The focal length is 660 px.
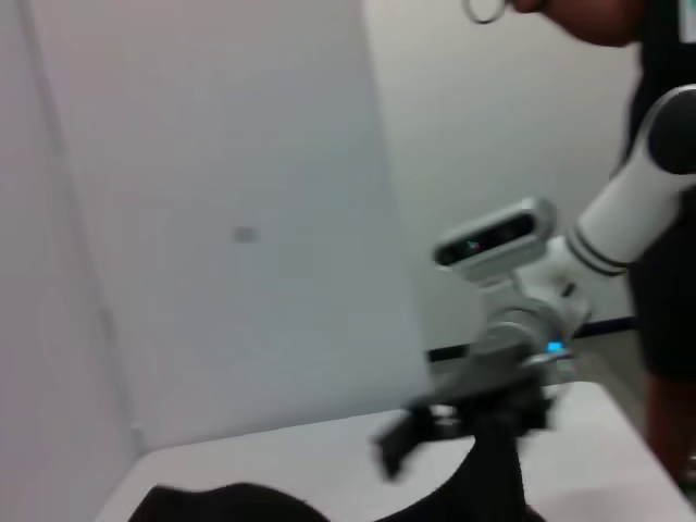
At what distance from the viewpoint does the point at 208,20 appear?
0.823 metres

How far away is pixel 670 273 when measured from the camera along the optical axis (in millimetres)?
1263

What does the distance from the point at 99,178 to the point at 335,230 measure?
1.023ft

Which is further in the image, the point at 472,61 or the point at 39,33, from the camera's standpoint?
the point at 472,61

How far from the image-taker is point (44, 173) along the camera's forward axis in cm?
81.2

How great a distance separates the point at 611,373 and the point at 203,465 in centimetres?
217.8

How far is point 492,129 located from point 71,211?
201.4cm

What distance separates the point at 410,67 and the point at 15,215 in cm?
201.7

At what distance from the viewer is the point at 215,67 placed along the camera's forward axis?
834 millimetres

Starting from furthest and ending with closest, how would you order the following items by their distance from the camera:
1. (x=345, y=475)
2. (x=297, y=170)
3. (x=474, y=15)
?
(x=474, y=15)
(x=297, y=170)
(x=345, y=475)

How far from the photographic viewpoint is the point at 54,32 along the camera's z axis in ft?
2.711

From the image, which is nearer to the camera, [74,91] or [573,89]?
[74,91]

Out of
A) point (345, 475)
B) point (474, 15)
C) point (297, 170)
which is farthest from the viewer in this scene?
point (474, 15)

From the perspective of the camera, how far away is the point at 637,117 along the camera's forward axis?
123.6 cm

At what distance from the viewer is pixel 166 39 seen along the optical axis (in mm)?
828

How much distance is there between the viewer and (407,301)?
35.29 inches

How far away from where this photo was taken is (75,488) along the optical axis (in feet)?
2.492

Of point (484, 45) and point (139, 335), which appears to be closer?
point (139, 335)

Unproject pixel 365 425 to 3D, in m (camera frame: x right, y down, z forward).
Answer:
(0.032, 0.210, 0.859)

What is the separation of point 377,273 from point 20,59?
0.514 m

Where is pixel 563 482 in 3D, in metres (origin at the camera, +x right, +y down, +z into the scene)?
(0.217, 0.213, 0.652)

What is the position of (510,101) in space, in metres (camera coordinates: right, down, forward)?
(0.650, -0.623, 2.552)

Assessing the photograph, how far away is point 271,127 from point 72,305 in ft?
1.088
